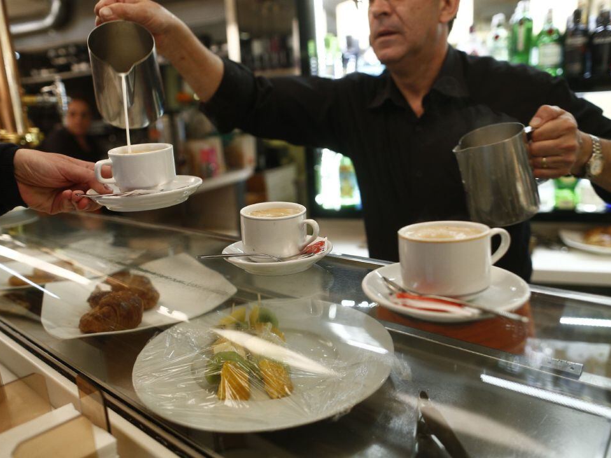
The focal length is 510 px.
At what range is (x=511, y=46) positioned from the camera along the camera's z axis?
8.05ft

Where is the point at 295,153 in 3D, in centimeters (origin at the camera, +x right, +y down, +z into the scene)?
(-6, -48, 325)

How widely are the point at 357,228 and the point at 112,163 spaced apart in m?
1.75

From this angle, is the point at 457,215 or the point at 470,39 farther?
the point at 470,39

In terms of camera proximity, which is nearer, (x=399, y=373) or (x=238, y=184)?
(x=399, y=373)

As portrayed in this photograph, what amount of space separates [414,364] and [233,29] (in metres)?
2.94

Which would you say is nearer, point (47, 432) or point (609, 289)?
point (47, 432)

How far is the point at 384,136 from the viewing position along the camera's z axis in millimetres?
1637

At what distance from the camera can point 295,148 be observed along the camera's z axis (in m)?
3.25

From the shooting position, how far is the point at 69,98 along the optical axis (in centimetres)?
309

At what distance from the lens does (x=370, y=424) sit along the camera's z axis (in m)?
0.61

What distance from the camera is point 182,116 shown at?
3541 millimetres

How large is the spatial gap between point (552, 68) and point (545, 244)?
823mm

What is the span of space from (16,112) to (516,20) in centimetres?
217

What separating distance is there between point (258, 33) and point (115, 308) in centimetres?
271

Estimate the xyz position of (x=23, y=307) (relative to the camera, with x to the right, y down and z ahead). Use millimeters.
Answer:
(-582, 163, 1053)

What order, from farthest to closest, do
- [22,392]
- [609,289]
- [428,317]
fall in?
1. [609,289]
2. [22,392]
3. [428,317]

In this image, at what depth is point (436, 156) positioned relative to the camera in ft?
4.89

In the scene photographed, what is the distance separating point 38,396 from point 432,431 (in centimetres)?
60

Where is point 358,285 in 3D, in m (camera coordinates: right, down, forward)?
(0.08, 0.09, 0.78)

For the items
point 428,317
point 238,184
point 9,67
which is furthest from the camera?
point 238,184

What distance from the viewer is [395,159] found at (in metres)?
1.60

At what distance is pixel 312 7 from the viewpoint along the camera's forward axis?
8.89 ft
